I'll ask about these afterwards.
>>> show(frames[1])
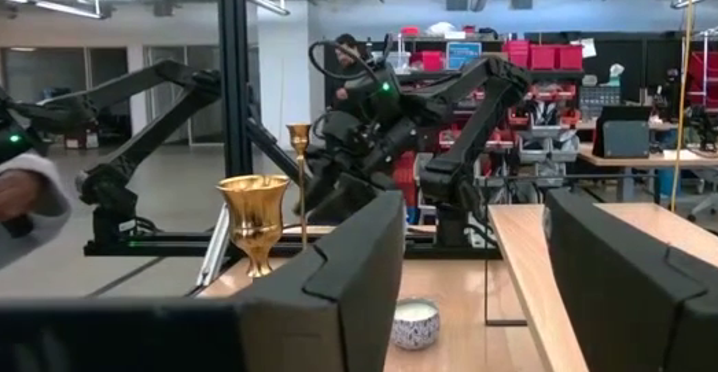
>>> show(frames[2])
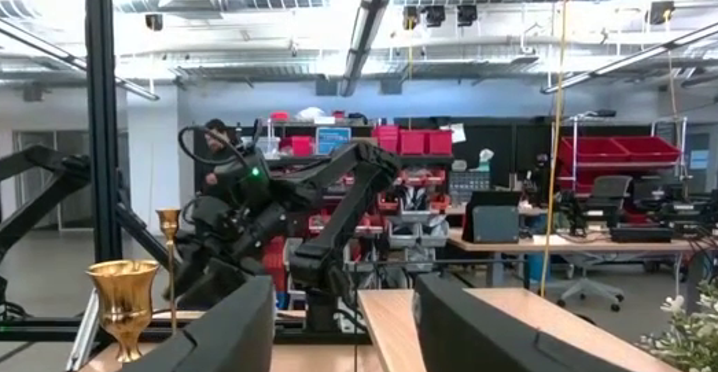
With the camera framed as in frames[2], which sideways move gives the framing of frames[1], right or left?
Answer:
left
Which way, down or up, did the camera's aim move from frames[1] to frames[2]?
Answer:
up
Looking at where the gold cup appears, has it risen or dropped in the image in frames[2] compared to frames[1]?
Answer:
dropped
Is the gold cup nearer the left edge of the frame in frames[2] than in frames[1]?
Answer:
yes
